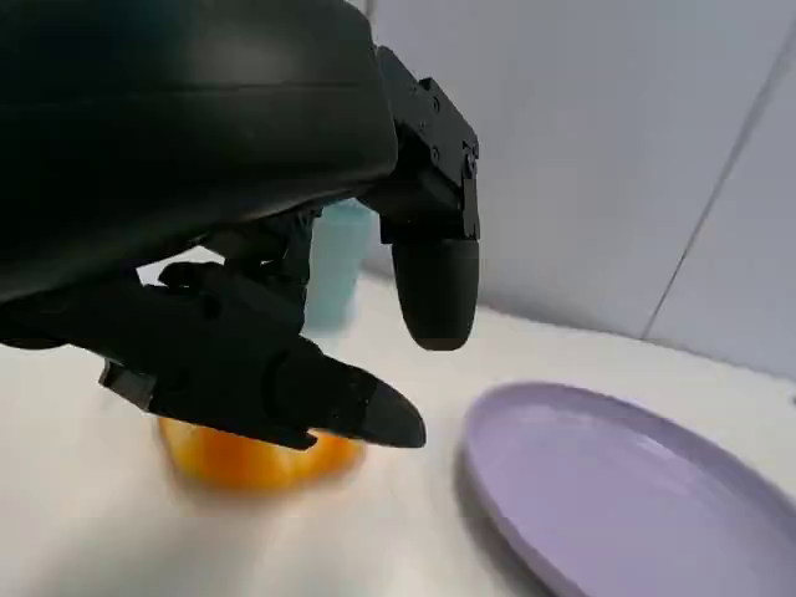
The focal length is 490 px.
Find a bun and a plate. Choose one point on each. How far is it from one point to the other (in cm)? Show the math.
Bun: pixel (255, 459), depth ≈ 21.3 cm
Plate: pixel (622, 499), depth ≈ 26.9 cm
Offset across the image ≈ 19.0 cm
Depth offset = 26.9 - 21.3 = 5.6 cm
Straight-line distance = √(offset across the image² + depth offset²) = √(19.0² + 5.6²) = 19.8 cm
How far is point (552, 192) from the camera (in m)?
0.519
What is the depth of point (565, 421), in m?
0.319
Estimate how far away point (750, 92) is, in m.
0.457
